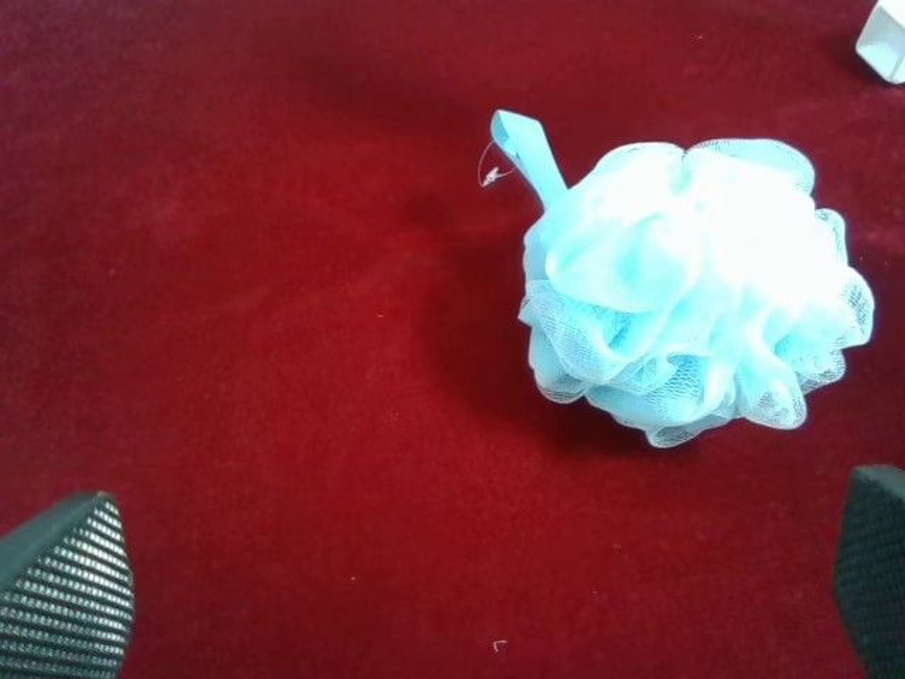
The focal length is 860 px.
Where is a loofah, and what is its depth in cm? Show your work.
Location: (696, 297)
Edge pixels: (526, 287), (844, 241)
Size in pixels = √((844 − 526)² + (287 − 241)²) = 321 px
Physical size ≈ 13.1 cm
Distance = focal length × physical size / size in pixels = 860 × 13.1 / 321 = 35.1 cm
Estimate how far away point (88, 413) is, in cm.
40.0
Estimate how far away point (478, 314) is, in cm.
43.9
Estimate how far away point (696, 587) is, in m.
0.363
